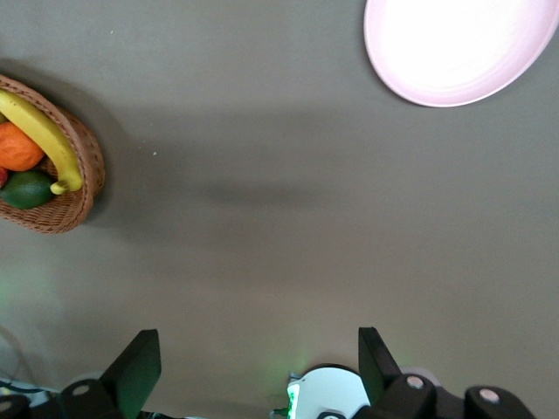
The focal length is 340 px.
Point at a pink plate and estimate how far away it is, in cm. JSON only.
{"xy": [443, 52], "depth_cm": 39.6}
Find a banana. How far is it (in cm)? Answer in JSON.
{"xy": [26, 117], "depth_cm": 49.9}
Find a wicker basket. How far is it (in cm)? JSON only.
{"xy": [65, 213], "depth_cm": 57.9}
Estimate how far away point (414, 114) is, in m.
0.436
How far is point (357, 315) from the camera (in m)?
0.578
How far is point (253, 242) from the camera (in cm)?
56.6
